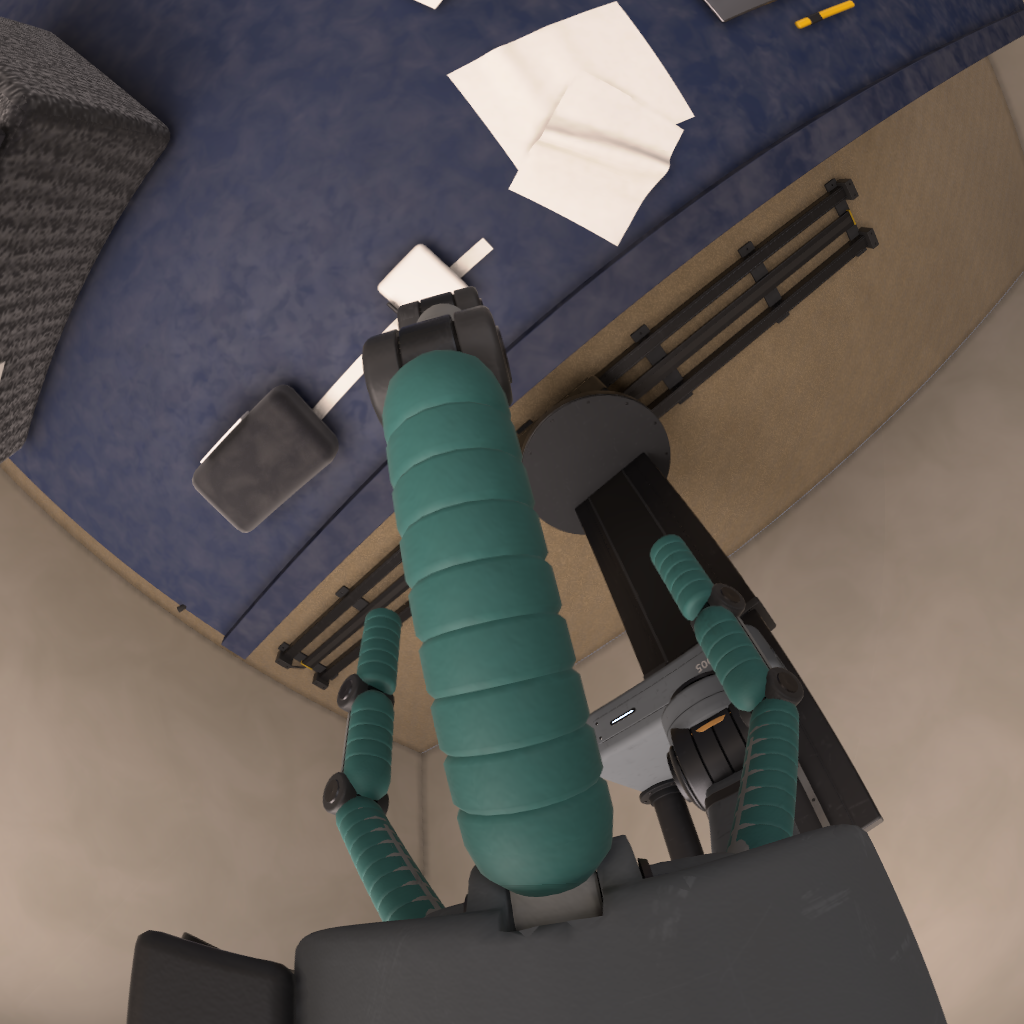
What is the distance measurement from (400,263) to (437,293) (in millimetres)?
60

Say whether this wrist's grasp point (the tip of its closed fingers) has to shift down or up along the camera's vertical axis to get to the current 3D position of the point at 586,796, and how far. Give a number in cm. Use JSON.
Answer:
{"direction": "down", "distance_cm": 2.5}

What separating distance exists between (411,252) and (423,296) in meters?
0.06

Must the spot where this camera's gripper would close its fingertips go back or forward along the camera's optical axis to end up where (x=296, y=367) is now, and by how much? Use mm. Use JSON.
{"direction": "forward", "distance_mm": 404}

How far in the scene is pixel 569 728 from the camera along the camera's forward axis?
0.04 metres

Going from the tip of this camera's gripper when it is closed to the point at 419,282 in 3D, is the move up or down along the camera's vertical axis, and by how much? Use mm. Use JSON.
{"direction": "up", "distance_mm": 278}

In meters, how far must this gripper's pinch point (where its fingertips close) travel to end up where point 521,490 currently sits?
0.13

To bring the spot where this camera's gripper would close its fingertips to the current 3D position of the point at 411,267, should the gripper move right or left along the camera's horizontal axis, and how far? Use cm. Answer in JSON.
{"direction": "left", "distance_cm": 11.7}

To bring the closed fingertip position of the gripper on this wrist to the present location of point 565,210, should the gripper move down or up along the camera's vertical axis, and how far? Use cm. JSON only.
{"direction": "up", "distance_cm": 38.2}

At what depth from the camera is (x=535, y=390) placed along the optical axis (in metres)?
1.40

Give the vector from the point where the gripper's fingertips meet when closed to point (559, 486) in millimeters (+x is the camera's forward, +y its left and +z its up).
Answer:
(1124, -133, 71)

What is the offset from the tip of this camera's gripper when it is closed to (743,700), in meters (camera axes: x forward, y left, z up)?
(-0.050, -0.074, -0.056)

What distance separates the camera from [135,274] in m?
0.46

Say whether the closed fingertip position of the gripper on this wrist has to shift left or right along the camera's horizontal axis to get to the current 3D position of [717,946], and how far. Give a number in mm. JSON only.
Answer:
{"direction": "right", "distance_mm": 21}

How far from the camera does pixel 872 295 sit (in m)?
1.30

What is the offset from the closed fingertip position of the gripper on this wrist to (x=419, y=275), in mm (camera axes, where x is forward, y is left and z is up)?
(339, 108, 285)

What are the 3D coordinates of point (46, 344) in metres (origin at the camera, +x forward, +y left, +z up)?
(0.431, 0.693, 0.250)

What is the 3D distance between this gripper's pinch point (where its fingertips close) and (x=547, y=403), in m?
1.30

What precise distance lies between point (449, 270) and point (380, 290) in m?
0.09

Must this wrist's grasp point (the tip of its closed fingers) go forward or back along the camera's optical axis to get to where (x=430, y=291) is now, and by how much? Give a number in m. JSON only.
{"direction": "forward", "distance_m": 0.351}
